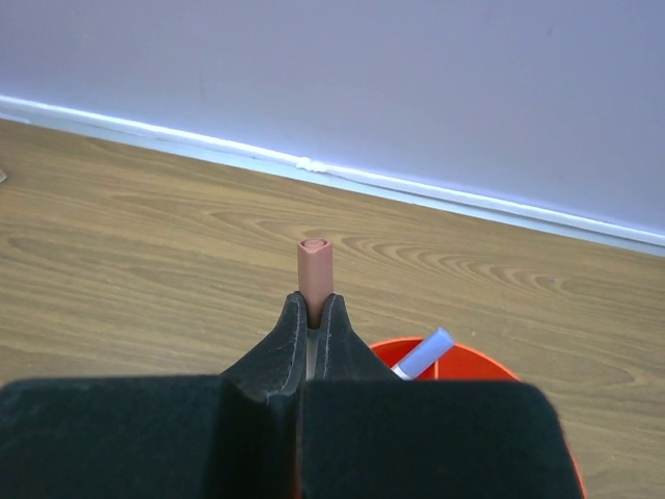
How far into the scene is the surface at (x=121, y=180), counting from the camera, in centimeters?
40.6

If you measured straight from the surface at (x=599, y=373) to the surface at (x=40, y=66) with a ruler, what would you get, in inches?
23.8

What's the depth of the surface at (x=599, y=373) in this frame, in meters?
0.325

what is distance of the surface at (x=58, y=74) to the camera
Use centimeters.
42.6

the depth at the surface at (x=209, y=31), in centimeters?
35.1

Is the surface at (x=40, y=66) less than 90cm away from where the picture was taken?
Yes.

